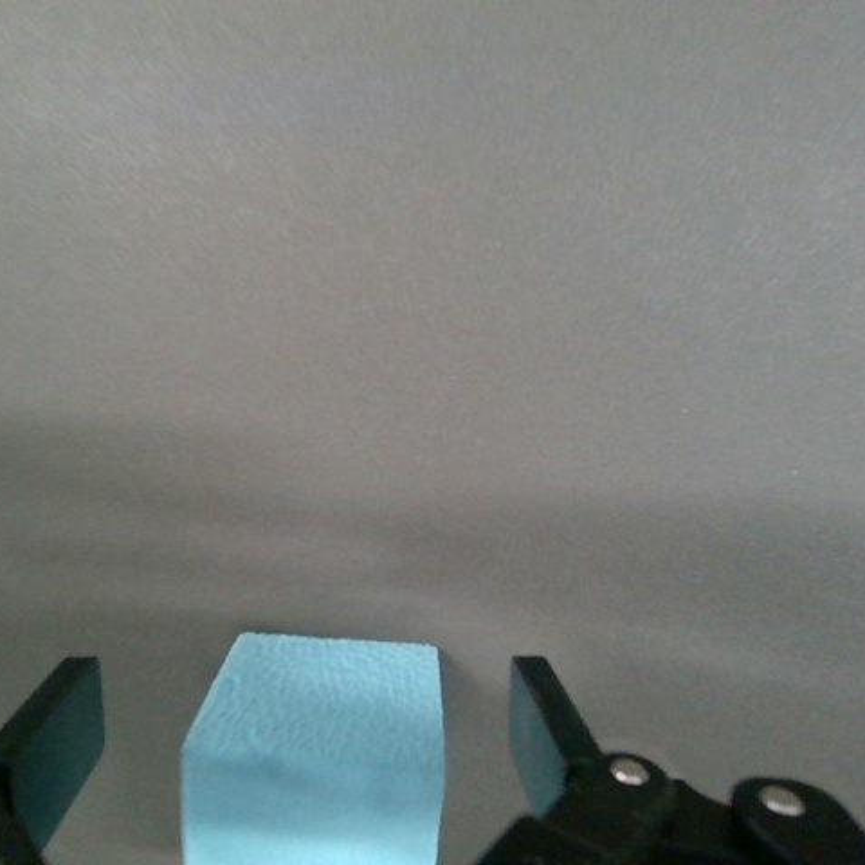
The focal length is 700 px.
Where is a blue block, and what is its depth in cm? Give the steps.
Pixel: (316, 743)
Endpoints: (182, 749), (444, 749)
Size in the image = 444 - 182 = 262 px
Actual size ~ 5.9 cm
Distance = focal length * actual size / size in the image = 700 * 5.9 / 262 = 15.8 cm
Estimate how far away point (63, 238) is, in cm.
19.6
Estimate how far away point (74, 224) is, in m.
0.20
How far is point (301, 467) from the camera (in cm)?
20.1
